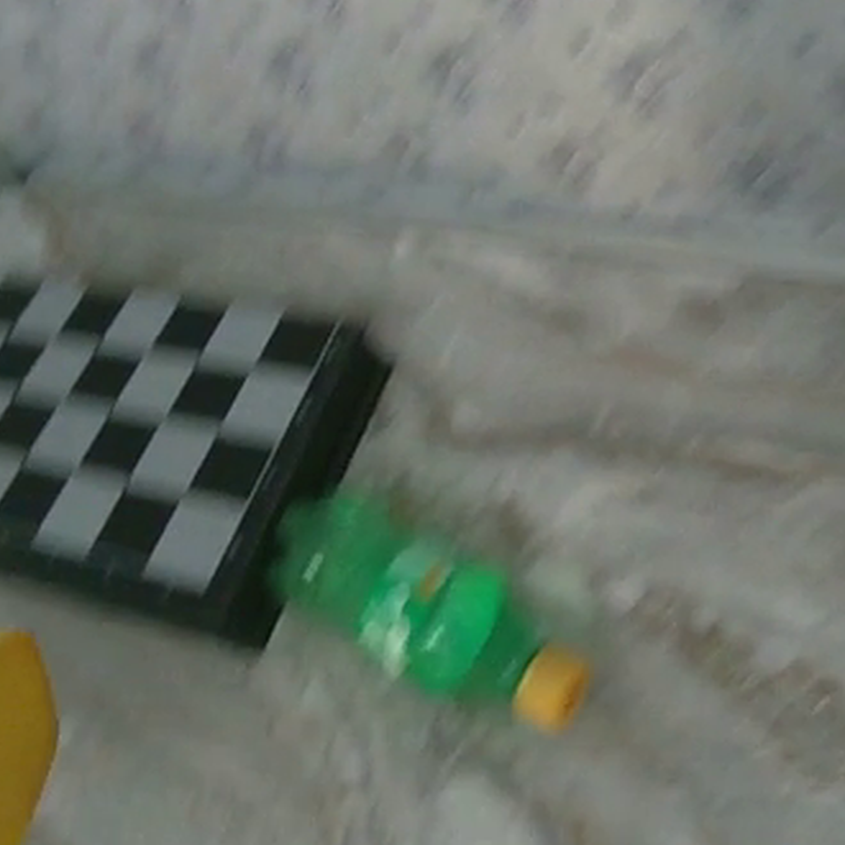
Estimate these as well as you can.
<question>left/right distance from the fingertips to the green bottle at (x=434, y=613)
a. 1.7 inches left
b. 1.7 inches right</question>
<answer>a.</answer>
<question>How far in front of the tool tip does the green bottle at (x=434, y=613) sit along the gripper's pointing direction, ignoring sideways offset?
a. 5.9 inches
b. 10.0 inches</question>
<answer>b.</answer>
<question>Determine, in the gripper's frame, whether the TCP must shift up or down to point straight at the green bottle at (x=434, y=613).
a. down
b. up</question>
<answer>a.</answer>
